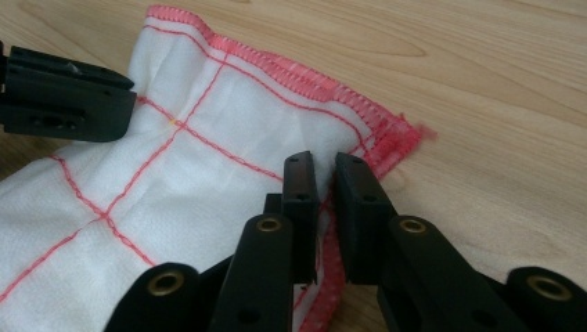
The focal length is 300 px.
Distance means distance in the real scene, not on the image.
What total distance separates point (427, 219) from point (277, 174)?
0.182 ft

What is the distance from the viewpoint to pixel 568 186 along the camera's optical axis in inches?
4.14

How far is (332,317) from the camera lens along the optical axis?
8.7 centimetres

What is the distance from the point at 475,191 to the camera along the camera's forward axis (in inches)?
4.26

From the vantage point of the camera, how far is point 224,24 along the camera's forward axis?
0.527ft

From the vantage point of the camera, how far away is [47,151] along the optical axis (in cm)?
14.0

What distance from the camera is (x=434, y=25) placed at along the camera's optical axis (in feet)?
0.468

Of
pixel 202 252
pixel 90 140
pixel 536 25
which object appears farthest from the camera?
pixel 536 25

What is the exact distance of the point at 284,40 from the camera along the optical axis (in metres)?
0.150

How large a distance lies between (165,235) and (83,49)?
5.51 inches

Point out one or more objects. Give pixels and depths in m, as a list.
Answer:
- cloth (236, 125): 0.111 m

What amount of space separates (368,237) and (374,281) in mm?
12

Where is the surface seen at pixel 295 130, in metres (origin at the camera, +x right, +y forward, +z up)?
(0.001, 0.106, 0.013)

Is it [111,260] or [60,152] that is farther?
[60,152]

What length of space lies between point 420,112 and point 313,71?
4.8cm

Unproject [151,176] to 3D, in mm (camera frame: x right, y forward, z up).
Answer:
(-48, 102, -3)

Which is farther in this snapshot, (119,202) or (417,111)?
(417,111)

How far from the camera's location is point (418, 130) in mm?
121
